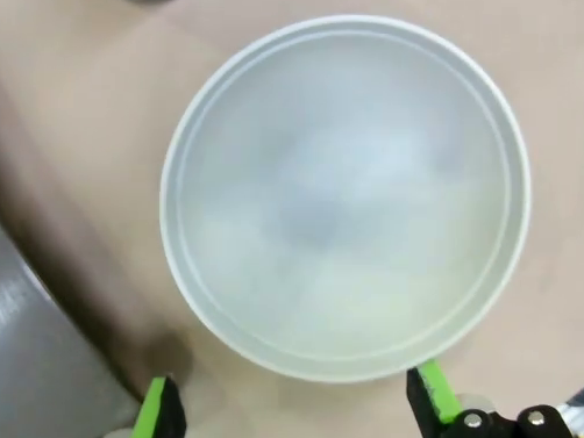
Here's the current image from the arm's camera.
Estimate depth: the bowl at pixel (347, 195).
About 154 mm from the camera.
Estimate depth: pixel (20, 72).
About 129 mm from the camera.
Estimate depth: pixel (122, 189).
About 148 mm from the camera.
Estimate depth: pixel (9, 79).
About 129 mm from the camera.
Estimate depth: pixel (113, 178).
About 146 mm from the camera.
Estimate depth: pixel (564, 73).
About 167 mm from the camera.
